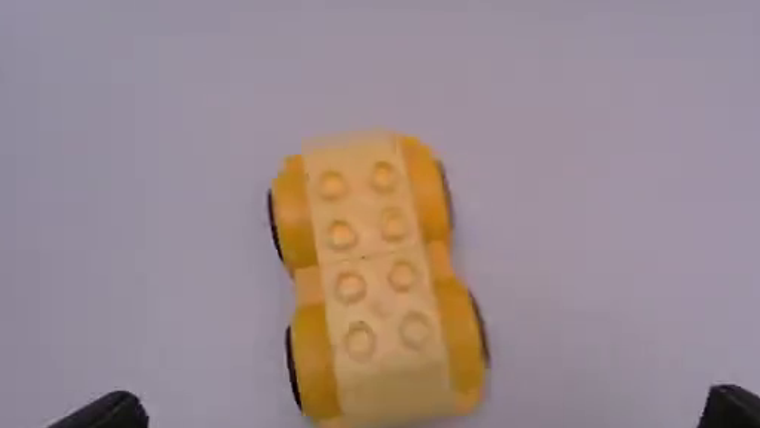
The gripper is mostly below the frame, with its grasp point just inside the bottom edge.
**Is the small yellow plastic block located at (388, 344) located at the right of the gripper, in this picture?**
no

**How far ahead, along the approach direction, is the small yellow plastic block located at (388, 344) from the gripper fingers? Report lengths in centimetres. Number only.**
6.0

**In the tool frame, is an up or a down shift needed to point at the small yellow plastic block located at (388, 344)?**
down

